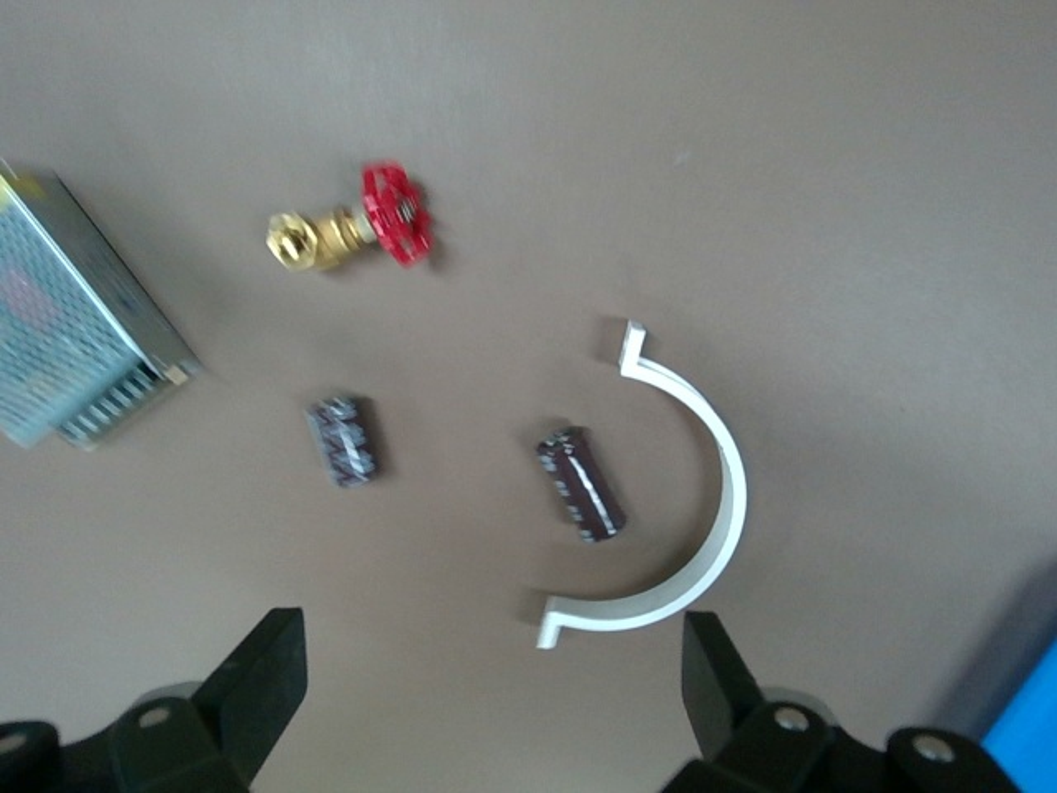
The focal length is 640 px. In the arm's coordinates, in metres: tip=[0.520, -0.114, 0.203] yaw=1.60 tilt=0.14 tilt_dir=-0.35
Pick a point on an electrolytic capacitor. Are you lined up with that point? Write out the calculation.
Electrolytic capacitor: pixel (567, 458)
Going straight down, the gripper lands at: (535, 429)
Offset right in the picture ≈ 0.019 m
Offset up in the picture ≈ -0.011 m
Picture right, in the arm's axes = (cos(yaw), sin(yaw)) = (cos(1.60), sin(1.60)) = (-0.029, 1.000)
Picture up, in the arm's axes = (-sin(yaw), cos(yaw)) = (-1.000, -0.029)
Move = offset right × picture right + offset up × picture up = 0.019 × (-0.029, 1.000) + (-0.011) × (-1.000, -0.029) = (0.010, 0.019) m
New position = tip + move = (0.520, -0.114) + (0.010, 0.019) = (0.530, -0.095) m
Distance to move = √(0.010² + 0.019²) = 0.021 m
Lined up (within 0.02 m)? 0.021 ≥ 0.02, so no
